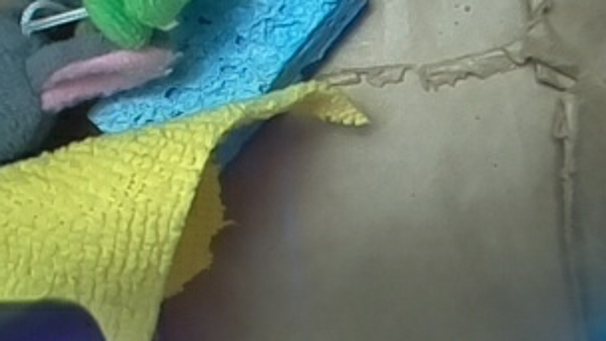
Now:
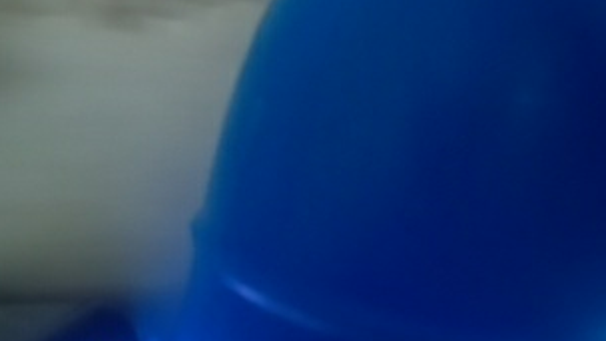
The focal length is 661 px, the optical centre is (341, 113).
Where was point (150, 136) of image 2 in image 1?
[422, 140]
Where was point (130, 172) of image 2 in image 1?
[412, 156]
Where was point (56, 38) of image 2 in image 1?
[383, 96]
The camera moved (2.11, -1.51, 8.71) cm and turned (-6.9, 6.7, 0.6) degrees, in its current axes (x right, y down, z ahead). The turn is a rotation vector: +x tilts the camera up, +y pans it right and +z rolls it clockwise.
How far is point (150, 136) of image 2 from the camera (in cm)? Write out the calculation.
In image 1: (422, 140)
Lens distortion: small
Corrected for the turn = (422, 140) rotated by (6.9, -6.7, -0.6) degrees = (344, 60)
Parallax in x = 344 - 150 = 194 px
Pixels from centre = 344 - 341 = 3 px
Depth = (focal length × move right - pixels from centre × move ahead) / parallax = (661 × 2.11 - 3 × 8.71) / 194 = (1394.71 - 26.13) / 194 = 1368.58 / 194 = 7.1 cm
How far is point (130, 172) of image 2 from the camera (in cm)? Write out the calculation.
In image 1: (412, 156)
Lens distortion: small
Corrected for the turn = (412, 156) rotated by (6.9, -6.7, -0.6) degrees = (334, 76)
Parallax in x = 334 - 130 = 204 px
Pixels from centre = 334 - 341 = -7 px
Depth = (focal length × move right - pixels from centre × move ahead) / parallax = (661 × 2.11 - (-7) × 8.71) / 204 = (1394.71 - (-60.97)) / 204 = 1455.68 / 204 = 7.1 cm
